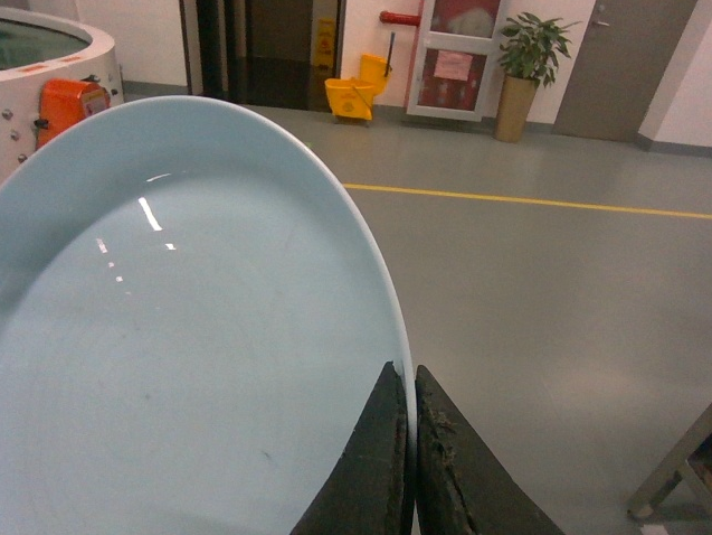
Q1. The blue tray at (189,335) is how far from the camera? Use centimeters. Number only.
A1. 13.3

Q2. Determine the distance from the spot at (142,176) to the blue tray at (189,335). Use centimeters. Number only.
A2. 5.6

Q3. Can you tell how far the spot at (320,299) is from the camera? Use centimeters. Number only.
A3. 12.0

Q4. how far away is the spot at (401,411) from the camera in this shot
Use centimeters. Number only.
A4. 8.1

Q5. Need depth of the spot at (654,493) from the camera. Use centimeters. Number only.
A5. 103.8

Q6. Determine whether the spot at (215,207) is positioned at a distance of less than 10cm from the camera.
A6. no

